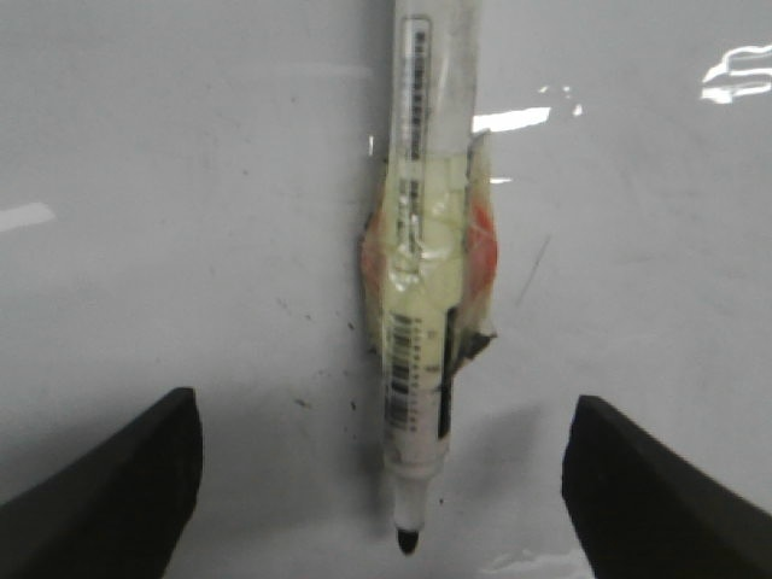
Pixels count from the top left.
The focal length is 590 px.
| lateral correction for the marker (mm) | right by 7 |
